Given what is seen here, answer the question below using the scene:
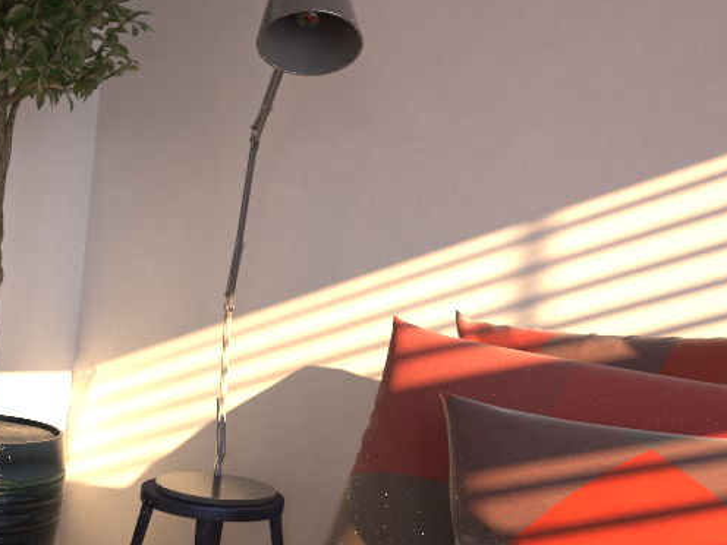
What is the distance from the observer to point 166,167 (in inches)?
139

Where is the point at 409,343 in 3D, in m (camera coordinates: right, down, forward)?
(0.08, 0.13, 2.29)

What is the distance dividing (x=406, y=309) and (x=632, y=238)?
583 mm

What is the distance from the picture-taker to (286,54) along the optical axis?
2.47 m

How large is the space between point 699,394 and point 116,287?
2.01m

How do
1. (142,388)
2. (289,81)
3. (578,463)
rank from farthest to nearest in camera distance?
(142,388) → (289,81) → (578,463)

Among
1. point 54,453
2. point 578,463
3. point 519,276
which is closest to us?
point 578,463

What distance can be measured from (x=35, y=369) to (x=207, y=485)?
925 mm

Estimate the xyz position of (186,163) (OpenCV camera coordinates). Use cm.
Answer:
(-47, -29, 348)

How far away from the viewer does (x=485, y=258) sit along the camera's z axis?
9.35ft

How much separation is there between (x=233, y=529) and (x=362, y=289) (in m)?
0.75

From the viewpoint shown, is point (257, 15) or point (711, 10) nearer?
point (711, 10)

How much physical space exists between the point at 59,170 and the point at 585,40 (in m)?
1.61

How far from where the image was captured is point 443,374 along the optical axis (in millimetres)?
2194

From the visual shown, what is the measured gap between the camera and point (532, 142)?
9.15ft

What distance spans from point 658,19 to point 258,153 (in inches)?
43.6

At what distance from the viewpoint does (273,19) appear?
2323 millimetres

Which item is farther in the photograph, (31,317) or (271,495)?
(31,317)

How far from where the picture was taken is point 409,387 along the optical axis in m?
2.21

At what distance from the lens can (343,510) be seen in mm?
2139

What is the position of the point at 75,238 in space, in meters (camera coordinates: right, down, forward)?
(-0.83, -0.10, 3.71)

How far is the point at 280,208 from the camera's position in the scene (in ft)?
10.7
